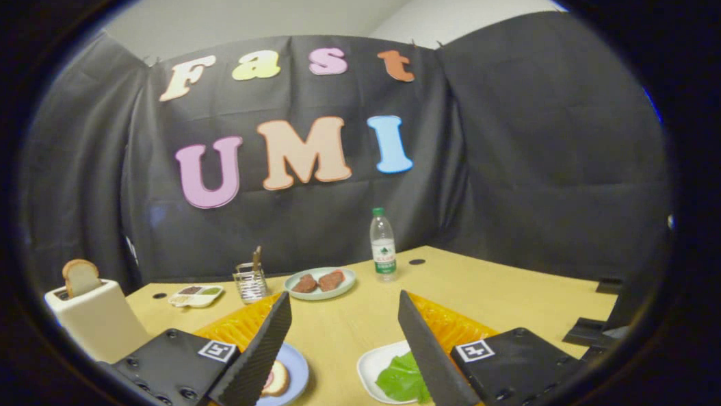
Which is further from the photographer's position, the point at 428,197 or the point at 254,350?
the point at 428,197

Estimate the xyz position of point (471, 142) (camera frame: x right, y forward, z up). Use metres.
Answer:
(0.635, 1.129, 0.401)

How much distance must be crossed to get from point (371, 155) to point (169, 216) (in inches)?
39.82

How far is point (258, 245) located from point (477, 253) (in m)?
1.117

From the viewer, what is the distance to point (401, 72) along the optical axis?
1.147 meters

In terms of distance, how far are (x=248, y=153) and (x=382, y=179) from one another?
2.078 feet

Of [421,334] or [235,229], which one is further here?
[235,229]

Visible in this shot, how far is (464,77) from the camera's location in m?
1.084

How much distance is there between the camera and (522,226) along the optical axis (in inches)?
34.40

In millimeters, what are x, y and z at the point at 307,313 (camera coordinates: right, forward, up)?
(-124, 461, -301)

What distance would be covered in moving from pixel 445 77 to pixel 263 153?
1.281 meters

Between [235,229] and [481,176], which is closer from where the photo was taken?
[235,229]

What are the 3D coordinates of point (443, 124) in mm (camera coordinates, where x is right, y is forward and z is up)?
(463, 1121, 498)

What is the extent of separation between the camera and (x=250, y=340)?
0.075m

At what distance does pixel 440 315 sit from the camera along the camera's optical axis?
0.343ft

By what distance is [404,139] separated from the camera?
3.608ft

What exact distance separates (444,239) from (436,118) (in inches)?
29.80

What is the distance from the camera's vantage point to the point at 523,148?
85.0cm

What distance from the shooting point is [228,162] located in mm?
849

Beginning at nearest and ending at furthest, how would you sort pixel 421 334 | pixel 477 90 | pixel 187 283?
pixel 421 334 → pixel 187 283 → pixel 477 90

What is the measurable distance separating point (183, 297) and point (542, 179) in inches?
59.45

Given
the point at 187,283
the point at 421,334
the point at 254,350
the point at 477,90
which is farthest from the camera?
the point at 477,90

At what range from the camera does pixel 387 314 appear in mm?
425
